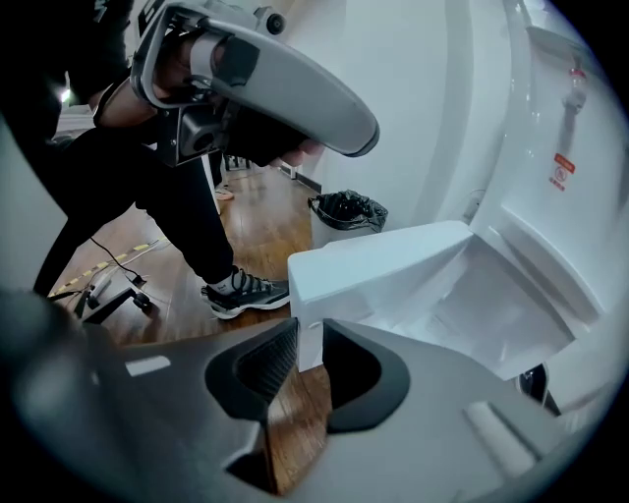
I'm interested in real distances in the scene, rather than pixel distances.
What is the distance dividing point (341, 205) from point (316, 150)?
496mm

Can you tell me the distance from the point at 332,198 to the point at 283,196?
830 mm

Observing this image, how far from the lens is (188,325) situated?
1.208ft

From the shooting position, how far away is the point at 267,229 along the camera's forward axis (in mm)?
829

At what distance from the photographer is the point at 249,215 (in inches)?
37.19

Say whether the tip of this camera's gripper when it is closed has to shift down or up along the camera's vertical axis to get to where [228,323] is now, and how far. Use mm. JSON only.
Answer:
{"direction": "down", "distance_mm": 189}

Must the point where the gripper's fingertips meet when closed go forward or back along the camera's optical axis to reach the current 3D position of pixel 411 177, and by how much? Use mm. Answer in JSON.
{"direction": "forward", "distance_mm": 277}

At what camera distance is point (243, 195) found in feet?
4.128

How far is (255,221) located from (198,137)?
870 mm

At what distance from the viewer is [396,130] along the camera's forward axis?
14.64 inches

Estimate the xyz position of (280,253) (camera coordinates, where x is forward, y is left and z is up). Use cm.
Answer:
(67.7, 15.9, -2.7)

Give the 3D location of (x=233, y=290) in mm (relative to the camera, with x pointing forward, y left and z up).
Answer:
(406, 245, -128)

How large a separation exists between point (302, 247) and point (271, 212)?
43.7 centimetres

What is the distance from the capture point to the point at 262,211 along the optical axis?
3.293ft

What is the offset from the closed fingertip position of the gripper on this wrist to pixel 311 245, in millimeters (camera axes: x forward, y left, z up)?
(640, 12, 68)

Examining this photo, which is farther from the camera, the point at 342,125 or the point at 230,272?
the point at 230,272

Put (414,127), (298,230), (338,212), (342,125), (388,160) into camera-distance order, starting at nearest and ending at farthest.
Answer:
(342,125) < (414,127) < (388,160) < (338,212) < (298,230)

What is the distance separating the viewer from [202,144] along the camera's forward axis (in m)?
0.089

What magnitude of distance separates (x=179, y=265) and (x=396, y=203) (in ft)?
3.084

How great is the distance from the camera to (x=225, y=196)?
1.127 m

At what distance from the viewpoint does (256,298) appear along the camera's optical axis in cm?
44.0

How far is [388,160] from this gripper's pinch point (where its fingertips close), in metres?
0.552

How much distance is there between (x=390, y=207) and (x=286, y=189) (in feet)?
3.973

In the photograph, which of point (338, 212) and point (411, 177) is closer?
point (411, 177)

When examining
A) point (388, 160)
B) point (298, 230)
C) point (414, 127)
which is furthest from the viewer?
point (298, 230)

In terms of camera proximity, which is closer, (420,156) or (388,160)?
(420,156)

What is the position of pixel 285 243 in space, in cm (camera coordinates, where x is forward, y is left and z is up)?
(74.1, 14.9, 2.5)
